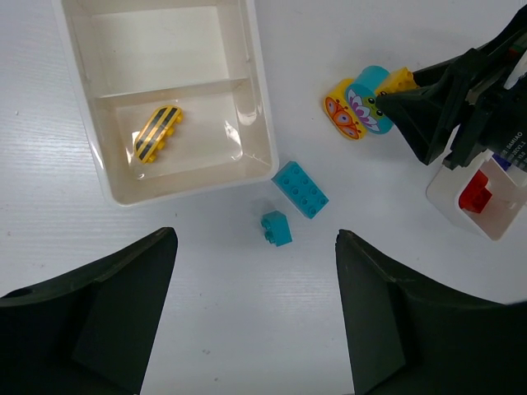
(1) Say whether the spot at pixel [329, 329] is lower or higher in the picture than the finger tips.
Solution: lower
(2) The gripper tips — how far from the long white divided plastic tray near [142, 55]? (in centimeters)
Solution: 26.2
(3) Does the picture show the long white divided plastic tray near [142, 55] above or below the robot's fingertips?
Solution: above
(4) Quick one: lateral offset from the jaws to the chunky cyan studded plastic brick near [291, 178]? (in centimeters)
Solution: 3.6 to the right
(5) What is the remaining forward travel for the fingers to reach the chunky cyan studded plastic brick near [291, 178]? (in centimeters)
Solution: 16.7
